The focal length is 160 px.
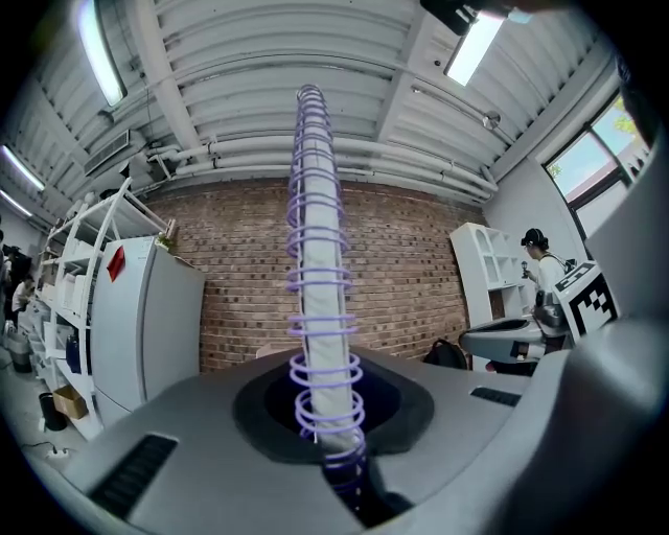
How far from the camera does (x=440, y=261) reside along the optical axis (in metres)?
1.389

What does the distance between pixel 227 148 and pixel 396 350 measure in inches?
84.02

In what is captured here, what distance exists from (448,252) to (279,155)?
6.221 ft

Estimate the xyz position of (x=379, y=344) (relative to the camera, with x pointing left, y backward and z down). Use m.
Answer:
(-0.352, -1.083, 0.571)

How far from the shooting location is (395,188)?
5.280 ft

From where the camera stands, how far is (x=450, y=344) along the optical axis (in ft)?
3.003

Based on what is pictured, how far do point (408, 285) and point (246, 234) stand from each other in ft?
4.672

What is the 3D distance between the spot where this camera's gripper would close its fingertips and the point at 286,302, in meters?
1.055

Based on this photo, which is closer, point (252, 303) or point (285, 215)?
point (252, 303)

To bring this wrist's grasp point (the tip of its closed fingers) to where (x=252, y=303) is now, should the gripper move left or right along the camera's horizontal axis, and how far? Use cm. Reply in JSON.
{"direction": "left", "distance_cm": 58.6}

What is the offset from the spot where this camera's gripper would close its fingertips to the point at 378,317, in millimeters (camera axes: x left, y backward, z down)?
(-343, -1036, 323)

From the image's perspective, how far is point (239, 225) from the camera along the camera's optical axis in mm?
1221

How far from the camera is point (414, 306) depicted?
47.59 inches

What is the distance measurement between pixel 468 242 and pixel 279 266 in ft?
5.587

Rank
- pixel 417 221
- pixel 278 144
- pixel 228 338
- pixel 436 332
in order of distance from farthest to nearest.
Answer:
pixel 417 221 → pixel 436 332 → pixel 278 144 → pixel 228 338

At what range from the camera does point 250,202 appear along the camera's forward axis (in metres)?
1.304

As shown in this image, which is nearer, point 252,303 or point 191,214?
point 252,303

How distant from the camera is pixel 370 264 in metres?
1.268

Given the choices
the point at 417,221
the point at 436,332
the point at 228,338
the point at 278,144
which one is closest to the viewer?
the point at 228,338

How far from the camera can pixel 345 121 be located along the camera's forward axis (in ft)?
3.989

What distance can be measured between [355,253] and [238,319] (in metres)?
1.027

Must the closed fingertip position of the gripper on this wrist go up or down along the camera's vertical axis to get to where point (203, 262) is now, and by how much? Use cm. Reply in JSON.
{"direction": "up", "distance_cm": 9.4}

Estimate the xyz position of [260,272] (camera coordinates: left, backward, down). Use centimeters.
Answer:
(54.1, -112.8, 3.4)

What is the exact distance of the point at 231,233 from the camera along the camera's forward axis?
1.189 meters

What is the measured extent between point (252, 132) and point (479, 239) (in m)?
2.496

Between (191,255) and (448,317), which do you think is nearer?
(191,255)

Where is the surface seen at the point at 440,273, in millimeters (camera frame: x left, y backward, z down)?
(-1037, -1347, 53)
